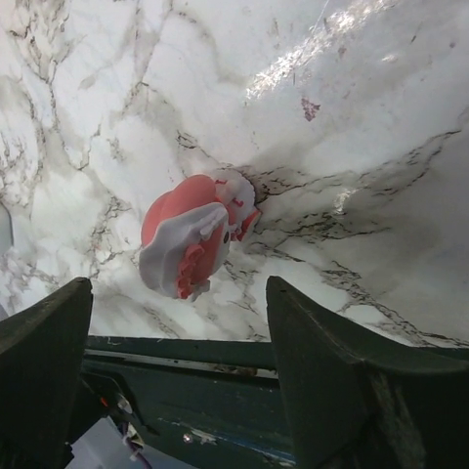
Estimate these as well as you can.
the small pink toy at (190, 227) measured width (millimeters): 39
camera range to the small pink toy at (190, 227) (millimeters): 147
